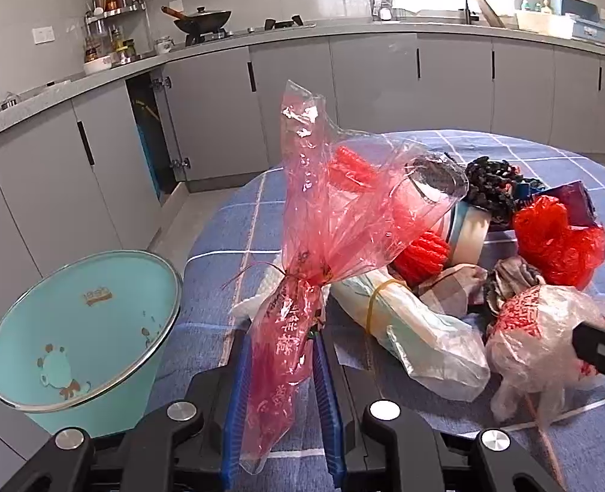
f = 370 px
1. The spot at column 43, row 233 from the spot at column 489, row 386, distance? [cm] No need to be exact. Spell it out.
ninety-seven centimetres
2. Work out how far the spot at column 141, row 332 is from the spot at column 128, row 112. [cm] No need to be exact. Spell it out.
one hundred fourteen centimetres
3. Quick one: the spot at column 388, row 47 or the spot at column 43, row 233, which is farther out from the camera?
the spot at column 388, row 47
